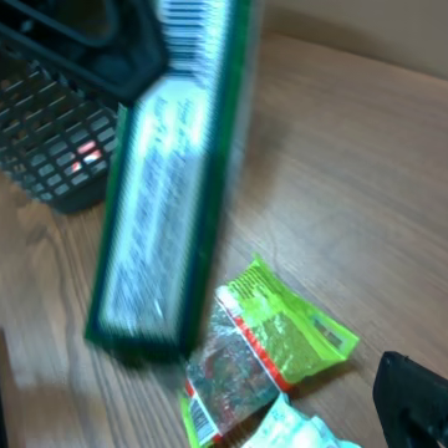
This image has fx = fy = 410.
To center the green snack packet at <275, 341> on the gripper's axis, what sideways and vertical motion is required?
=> 0.086 m to the right, 0.184 m down
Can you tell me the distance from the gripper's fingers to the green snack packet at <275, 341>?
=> 0.302 m
